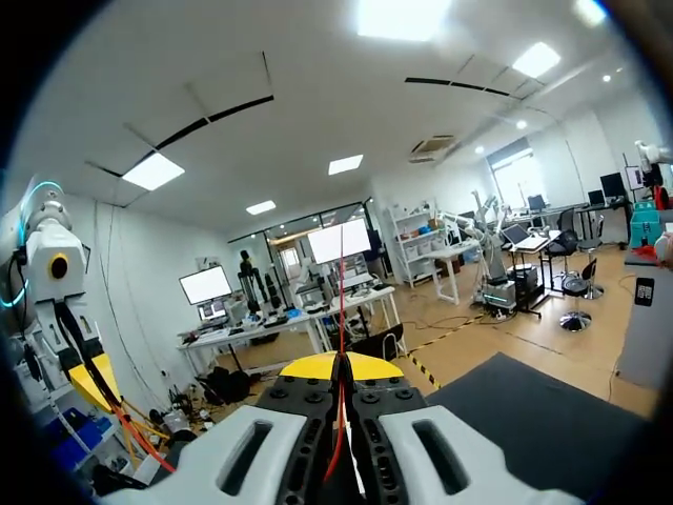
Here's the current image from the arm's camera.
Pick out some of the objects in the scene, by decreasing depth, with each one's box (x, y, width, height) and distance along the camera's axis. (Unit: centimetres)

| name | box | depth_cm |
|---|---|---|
| white desk | [425, 239, 55, 66] | 281.9 |
| computer monitor | [308, 219, 63, 45] | 232.0 |
| computer monitor | [198, 299, 28, 22] | 224.8 |
| computer monitor | [180, 266, 51, 39] | 217.4 |
| white desk | [312, 286, 96, 70] | 195.6 |
| white desk | [177, 312, 146, 64] | 190.1 |
| laptop | [503, 224, 45, 26] | 179.7 |

